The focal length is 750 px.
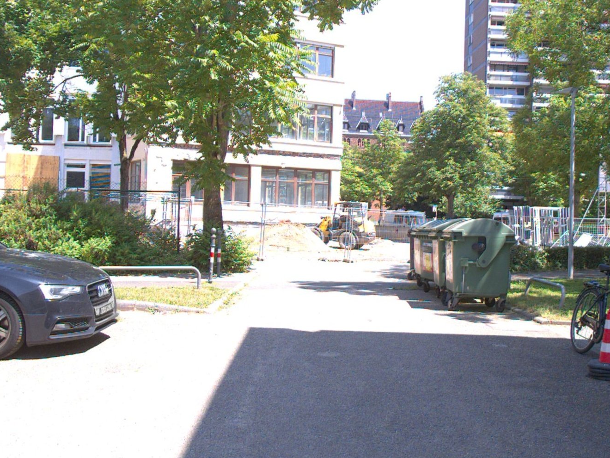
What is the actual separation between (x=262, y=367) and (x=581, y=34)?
51.5 ft

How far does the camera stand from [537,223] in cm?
4269

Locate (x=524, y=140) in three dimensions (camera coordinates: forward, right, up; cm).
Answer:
(2341, 694, 266)

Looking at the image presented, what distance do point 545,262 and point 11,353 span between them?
62.3ft

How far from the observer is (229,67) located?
15.6 m

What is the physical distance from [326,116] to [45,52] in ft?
107

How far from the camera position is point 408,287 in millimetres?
16454

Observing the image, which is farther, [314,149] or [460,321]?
[314,149]

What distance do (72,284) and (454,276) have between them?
6.59 m

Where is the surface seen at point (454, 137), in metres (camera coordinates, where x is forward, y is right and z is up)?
(58.44, 11.75, 6.87)

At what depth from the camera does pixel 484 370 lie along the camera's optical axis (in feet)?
24.0

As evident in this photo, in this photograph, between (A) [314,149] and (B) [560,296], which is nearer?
(B) [560,296]

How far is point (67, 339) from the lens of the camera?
728cm

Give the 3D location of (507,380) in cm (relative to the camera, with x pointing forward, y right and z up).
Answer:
(678, 183, -130)

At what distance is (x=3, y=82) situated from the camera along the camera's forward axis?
1743 cm

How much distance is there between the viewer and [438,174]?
5802 cm

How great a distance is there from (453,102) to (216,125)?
4154 centimetres

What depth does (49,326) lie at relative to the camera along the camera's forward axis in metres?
7.22

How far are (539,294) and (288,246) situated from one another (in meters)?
24.5

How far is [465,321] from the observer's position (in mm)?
10762

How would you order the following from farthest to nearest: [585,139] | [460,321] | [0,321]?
[585,139]
[460,321]
[0,321]

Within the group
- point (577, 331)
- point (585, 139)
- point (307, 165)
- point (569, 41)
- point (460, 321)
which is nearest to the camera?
point (577, 331)

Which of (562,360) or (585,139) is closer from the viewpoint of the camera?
(562,360)
